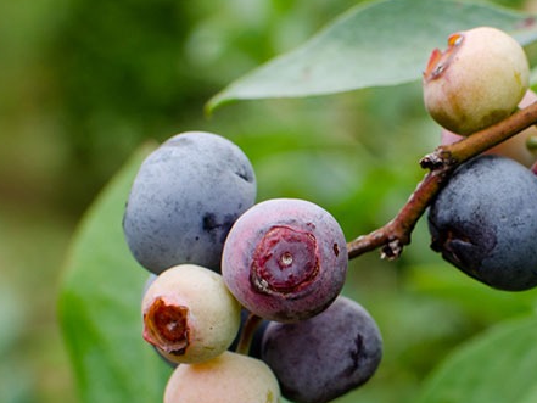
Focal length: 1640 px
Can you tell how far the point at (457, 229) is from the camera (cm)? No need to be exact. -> About 17 cm
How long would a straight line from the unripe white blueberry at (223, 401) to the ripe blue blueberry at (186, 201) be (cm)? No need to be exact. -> About 2 cm
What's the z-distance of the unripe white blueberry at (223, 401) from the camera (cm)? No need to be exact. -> About 17 cm
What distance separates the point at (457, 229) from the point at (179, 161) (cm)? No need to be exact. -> About 3 cm
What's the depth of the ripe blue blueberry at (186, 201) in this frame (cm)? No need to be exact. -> About 17 cm
